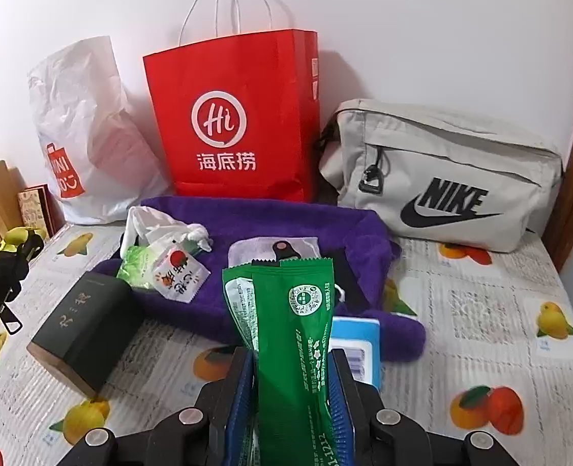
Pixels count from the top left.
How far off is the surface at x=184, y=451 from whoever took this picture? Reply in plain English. The camera is separated from the surface at x=184, y=451 by 5.8 centimetres.
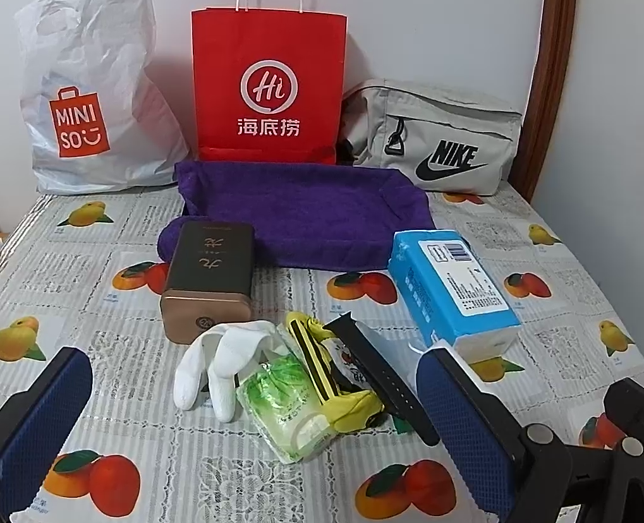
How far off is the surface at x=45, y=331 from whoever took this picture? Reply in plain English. The camera is separated from the surface at x=45, y=331 by 32.0 centimetres.
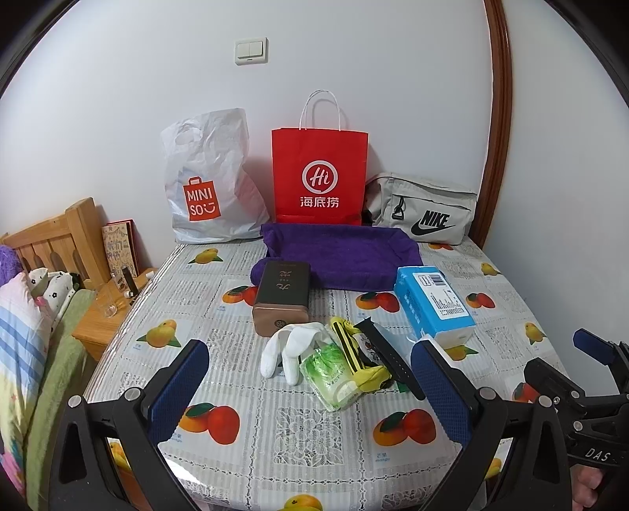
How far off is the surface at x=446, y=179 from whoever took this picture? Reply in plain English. The camera is separated from the surface at x=446, y=179 by 67.4 centimetres.
